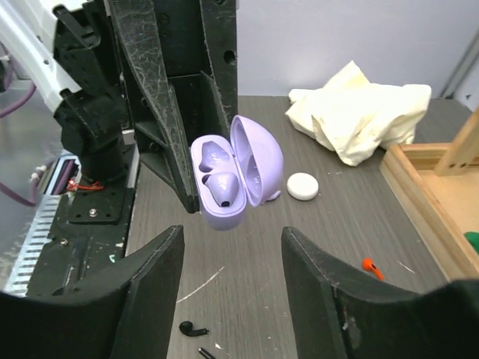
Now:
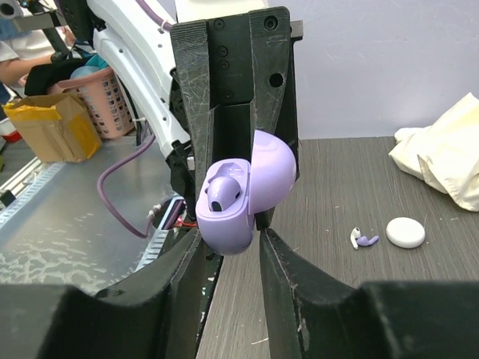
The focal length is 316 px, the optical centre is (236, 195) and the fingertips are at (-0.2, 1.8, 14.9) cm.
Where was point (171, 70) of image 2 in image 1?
[54, 8]
